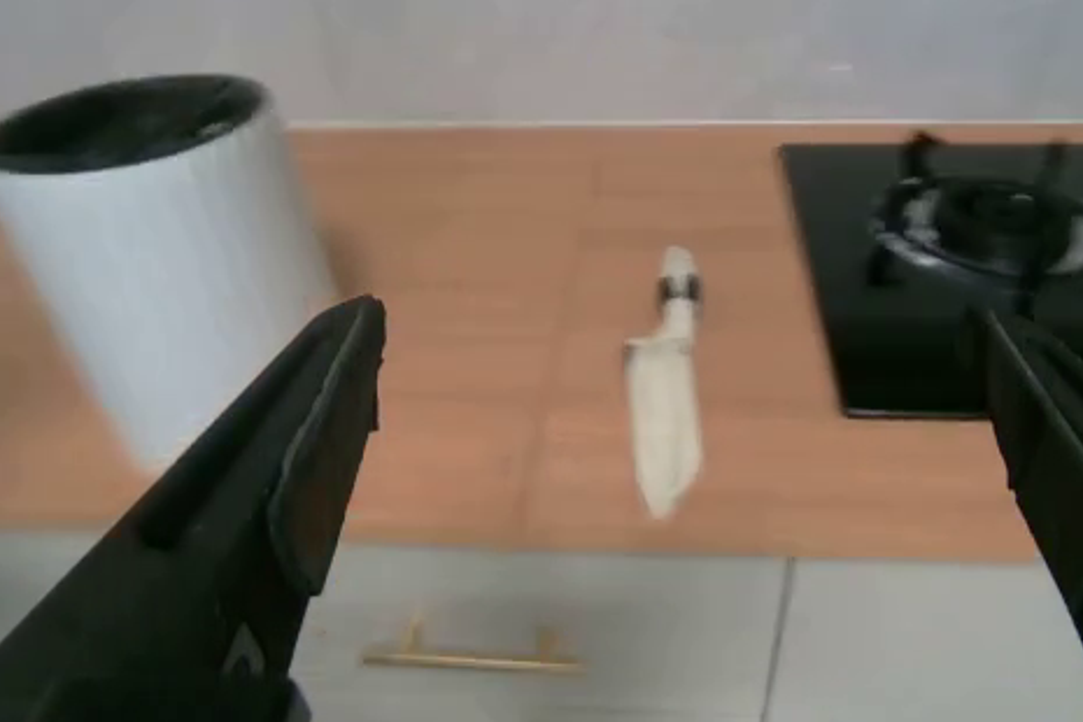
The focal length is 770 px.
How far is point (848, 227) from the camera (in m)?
0.698
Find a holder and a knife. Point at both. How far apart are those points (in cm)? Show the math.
Holder: at (173, 250), depth: about 37.8 cm
Knife: at (667, 397), depth: about 49.3 cm
Gap in the image plane: about 26.4 cm
Depth gap = 49.3 - 37.8 = 11.5 cm
Total distance = sqrt(gap in the image plane^2 + depth gap^2) = sqrt(26.4^2 + 11.5^2) = 28.8 cm
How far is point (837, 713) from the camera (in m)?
0.588
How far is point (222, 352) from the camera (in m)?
0.418
